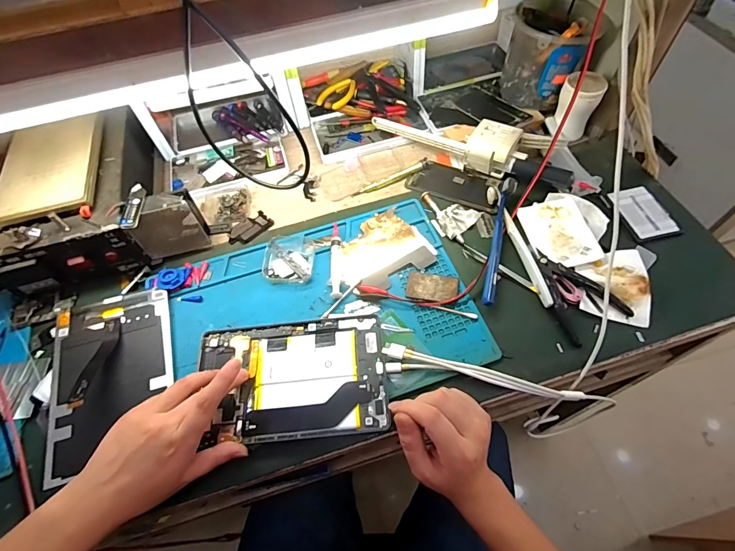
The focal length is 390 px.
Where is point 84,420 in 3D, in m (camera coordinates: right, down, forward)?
(-0.294, 0.150, 0.402)

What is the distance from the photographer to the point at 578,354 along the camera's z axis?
1.369ft

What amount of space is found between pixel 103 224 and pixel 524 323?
1.653ft

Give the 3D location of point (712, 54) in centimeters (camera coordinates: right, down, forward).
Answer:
(88.6, -56.7, 99.5)

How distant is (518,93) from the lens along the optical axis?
61.3 centimetres

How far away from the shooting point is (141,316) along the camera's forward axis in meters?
0.466

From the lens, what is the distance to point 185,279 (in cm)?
49.5

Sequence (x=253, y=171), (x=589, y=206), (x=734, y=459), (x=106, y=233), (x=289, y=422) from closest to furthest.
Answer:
1. (x=289, y=422)
2. (x=106, y=233)
3. (x=589, y=206)
4. (x=253, y=171)
5. (x=734, y=459)

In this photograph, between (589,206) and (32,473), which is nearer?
(32,473)

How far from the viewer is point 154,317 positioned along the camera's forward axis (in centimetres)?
46.6

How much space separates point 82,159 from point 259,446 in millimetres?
418

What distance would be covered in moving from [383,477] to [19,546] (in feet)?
2.921

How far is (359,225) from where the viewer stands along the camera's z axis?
52.7cm

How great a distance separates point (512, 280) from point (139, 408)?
422mm

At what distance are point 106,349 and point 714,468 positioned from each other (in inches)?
55.88

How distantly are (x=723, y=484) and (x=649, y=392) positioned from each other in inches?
10.61

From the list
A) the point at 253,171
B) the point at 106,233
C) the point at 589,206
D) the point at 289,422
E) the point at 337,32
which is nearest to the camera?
the point at 337,32

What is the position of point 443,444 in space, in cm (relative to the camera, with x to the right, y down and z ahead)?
(6.6, 14.6, 33.6)

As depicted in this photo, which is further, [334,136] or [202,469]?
[334,136]

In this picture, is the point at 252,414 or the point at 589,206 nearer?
the point at 252,414

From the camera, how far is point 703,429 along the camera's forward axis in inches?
42.16

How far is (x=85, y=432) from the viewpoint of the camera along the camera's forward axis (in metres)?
0.397

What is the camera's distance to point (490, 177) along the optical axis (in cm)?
56.2
